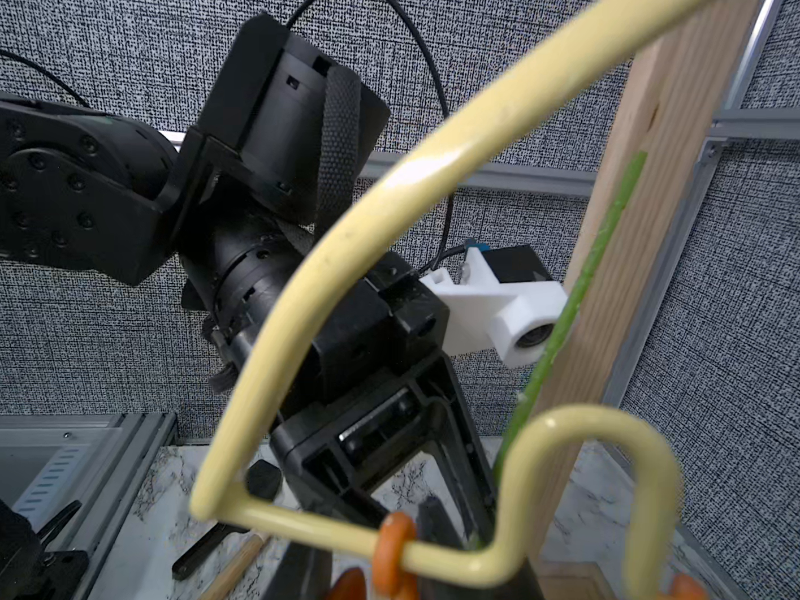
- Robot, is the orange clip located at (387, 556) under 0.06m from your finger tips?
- yes
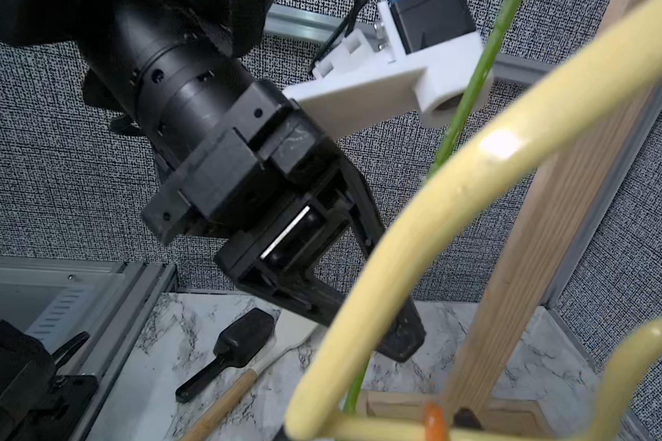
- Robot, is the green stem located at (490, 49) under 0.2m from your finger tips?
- yes
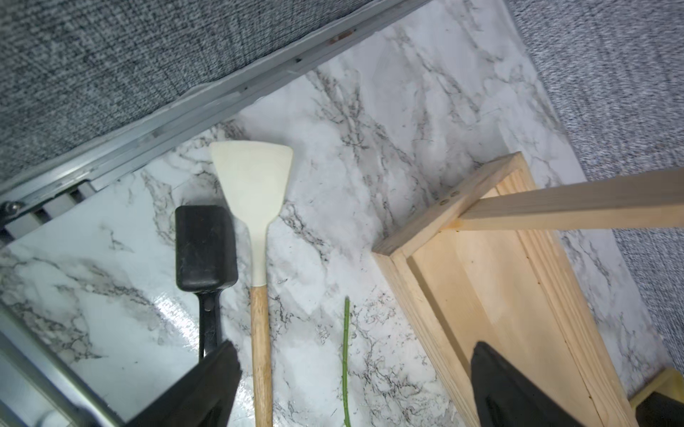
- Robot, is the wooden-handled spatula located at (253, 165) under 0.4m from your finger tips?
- yes
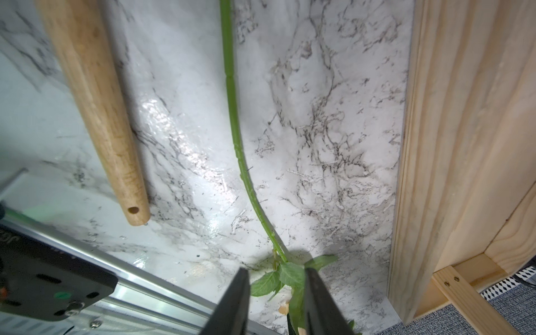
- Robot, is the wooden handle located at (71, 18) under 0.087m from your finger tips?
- no
